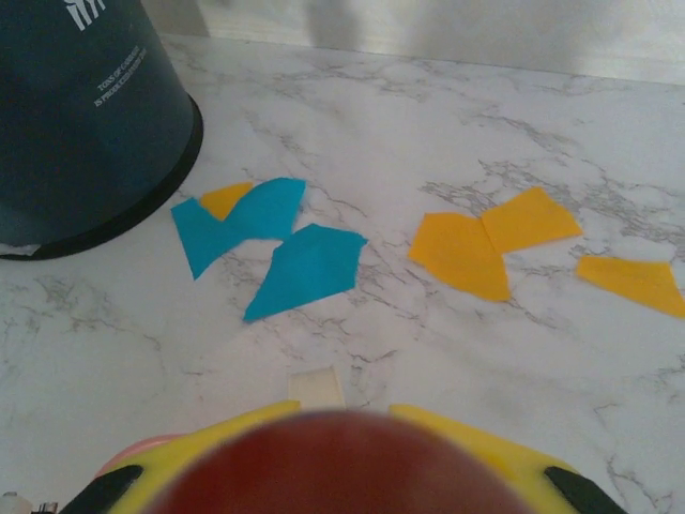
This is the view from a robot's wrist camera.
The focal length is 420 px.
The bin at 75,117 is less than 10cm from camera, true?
no

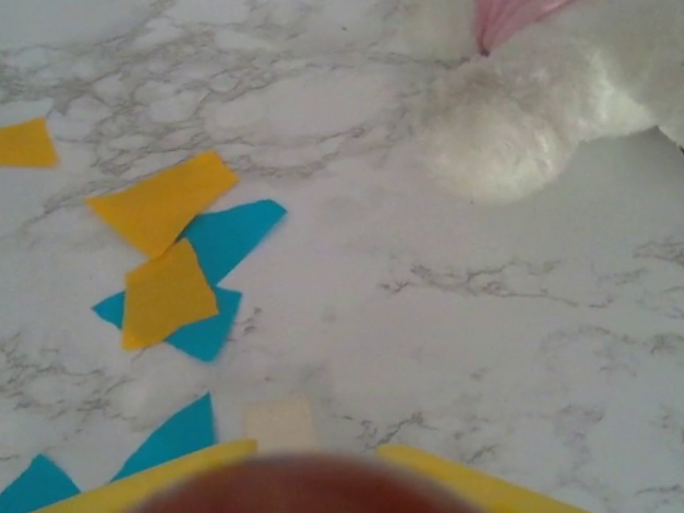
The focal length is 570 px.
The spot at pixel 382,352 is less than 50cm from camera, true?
yes

